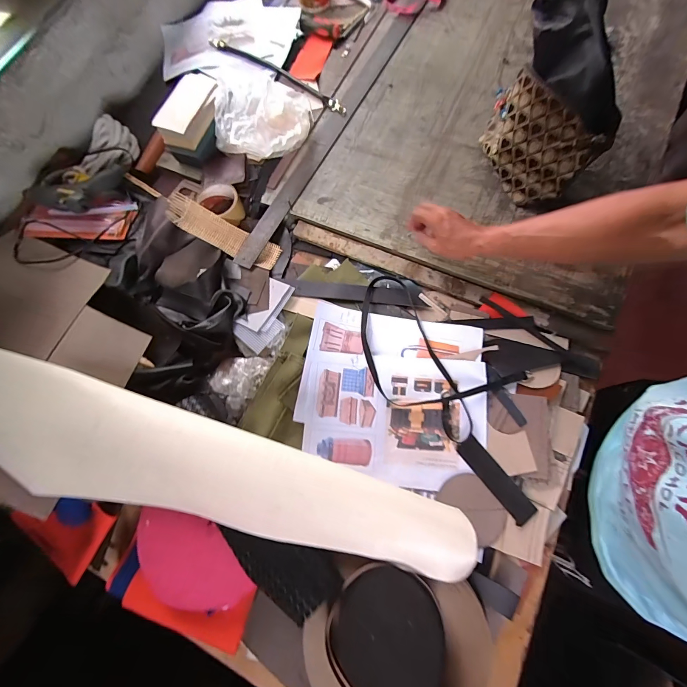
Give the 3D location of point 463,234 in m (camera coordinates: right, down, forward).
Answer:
(0.194, -0.176, 0.531)

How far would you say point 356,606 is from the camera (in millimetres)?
430

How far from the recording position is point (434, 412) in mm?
546

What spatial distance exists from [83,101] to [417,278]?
0.938 m

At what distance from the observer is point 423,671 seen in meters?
0.389

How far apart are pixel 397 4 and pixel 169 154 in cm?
71.5

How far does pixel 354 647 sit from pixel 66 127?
122.0 cm

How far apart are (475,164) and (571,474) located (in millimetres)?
630

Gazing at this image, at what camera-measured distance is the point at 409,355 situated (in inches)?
22.72

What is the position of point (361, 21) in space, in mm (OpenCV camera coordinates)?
(46, -847, 864)

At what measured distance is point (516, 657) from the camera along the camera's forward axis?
1.547 feet

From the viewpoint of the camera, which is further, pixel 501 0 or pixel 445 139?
pixel 501 0

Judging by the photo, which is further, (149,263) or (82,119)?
(82,119)

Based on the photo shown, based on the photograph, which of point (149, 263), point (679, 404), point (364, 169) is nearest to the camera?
point (679, 404)

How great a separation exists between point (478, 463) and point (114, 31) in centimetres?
128.2

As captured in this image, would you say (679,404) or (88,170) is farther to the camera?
(88,170)

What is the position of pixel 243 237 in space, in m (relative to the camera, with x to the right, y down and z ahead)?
(-0.209, -0.222, 0.690)

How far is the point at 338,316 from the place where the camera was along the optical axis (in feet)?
1.945

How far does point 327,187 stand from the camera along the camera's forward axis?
72.2 centimetres

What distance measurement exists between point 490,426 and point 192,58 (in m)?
1.121

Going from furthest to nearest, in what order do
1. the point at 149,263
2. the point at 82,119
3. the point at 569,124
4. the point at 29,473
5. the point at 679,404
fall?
the point at 82,119
the point at 149,263
the point at 569,124
the point at 29,473
the point at 679,404

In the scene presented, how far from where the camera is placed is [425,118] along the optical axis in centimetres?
73.7

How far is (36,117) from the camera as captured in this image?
760mm
